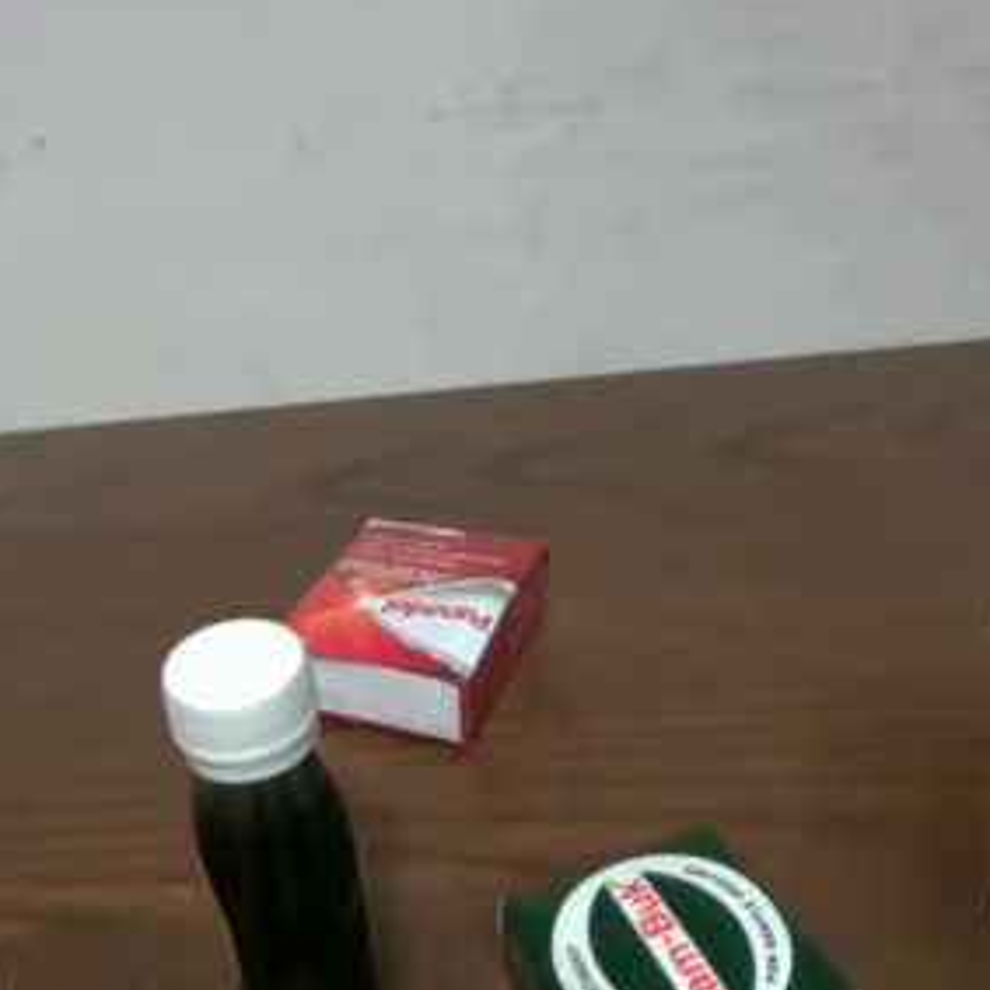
Is the red cardboard ActiFast carton's width under 15 centimetres? Yes or no?
Answer:
yes
